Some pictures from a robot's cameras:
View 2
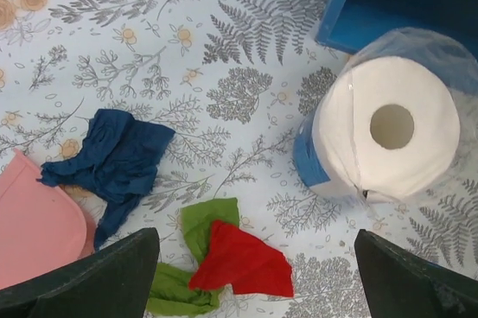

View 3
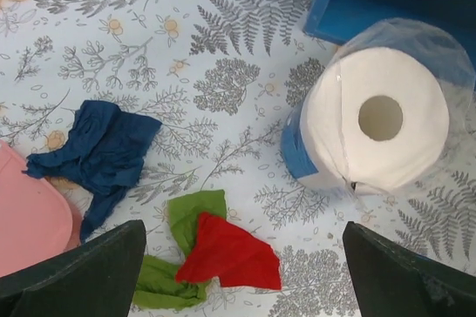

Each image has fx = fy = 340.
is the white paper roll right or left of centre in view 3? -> Right
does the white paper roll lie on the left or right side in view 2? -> Right
